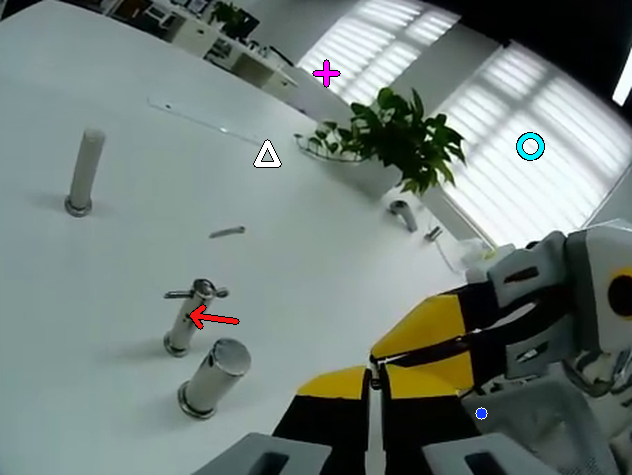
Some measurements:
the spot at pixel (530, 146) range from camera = 1.9m
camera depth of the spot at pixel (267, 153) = 0.6m
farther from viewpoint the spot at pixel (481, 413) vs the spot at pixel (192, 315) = The spot at pixel (481, 413)
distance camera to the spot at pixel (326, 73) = 3.4m
